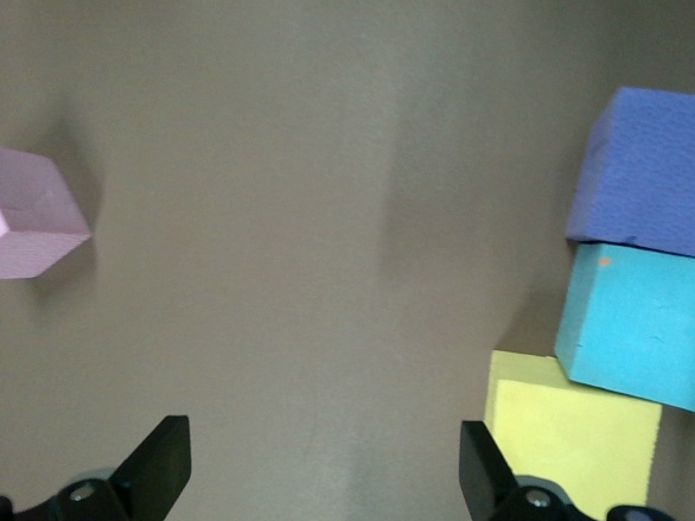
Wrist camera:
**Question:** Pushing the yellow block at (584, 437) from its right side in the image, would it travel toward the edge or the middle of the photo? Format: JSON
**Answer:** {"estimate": "the middle"}

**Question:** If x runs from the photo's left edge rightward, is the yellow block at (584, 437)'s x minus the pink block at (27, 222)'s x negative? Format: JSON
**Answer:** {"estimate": "no"}

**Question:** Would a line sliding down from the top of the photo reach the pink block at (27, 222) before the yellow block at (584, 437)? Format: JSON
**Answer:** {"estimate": "yes"}

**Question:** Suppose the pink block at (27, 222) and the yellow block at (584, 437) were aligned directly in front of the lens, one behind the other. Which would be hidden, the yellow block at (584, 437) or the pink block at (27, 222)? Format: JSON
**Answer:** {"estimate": "the pink block"}

